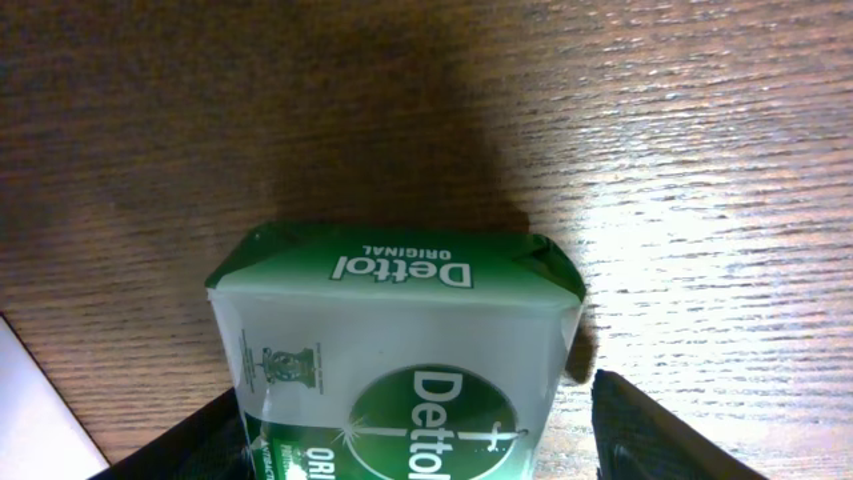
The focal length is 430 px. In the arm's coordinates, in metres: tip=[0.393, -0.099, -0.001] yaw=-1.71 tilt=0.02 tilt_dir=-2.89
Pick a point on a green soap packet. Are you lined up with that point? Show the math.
Green soap packet: at (397, 328)
Where the gripper would land: (421, 373)
Gap right in the picture: about -0.004 m
Gap up in the picture: about 0.036 m
Picture right, in the arm's axes = (cos(yaw), sin(yaw)) = (cos(-1.71), sin(-1.71)) = (-0.139, -0.990)
Picture up, in the arm's axes = (-sin(yaw), cos(yaw)) = (0.990, -0.139)
Move = gap right * picture right + gap up * picture up = -0.004 * (-0.139, -0.990) + 0.036 * (0.990, -0.139) = (0.036, -0.001) m
Goal = tip + move = (0.393, -0.099) + (0.036, -0.001) = (0.429, -0.100) m
Distance to move = sqrt(0.036^2 + (-0.001)^2) = 0.036 m
Lined up (within 0.02 m)? 0.036 >= 0.02, so no
